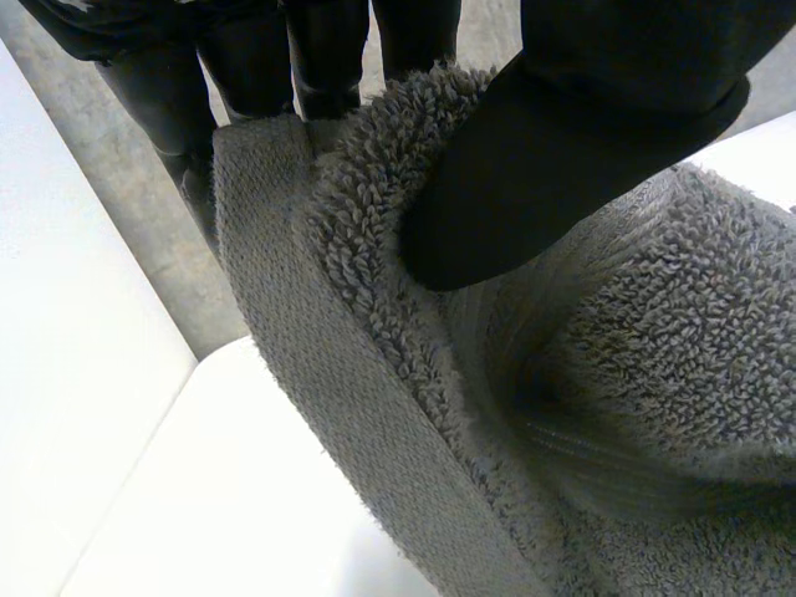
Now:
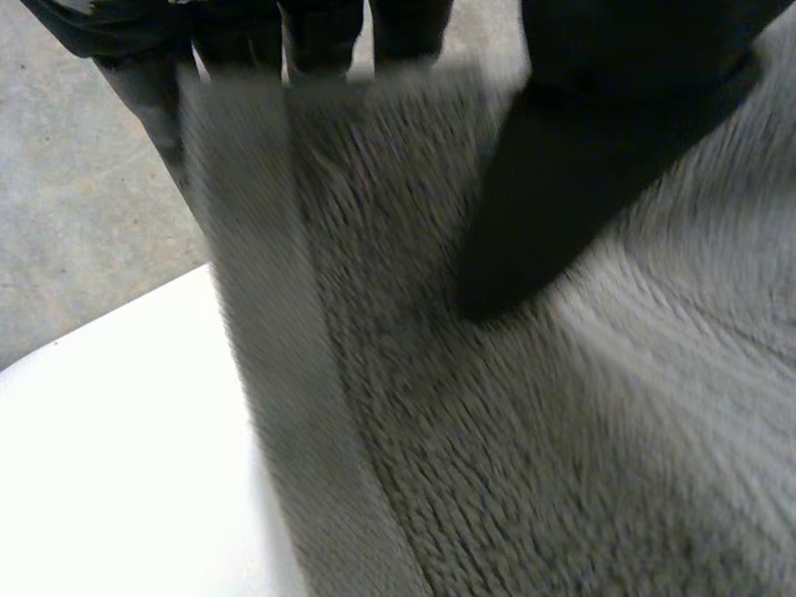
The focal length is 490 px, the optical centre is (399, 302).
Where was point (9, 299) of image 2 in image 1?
[217, 307]
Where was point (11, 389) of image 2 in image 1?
[220, 369]
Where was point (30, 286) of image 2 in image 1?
[231, 300]
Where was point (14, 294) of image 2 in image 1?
[221, 304]
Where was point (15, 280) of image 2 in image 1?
[223, 295]
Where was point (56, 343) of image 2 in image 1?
[242, 341]
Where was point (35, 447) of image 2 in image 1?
[250, 407]
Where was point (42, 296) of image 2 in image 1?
[237, 308]
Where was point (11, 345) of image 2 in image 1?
[214, 338]
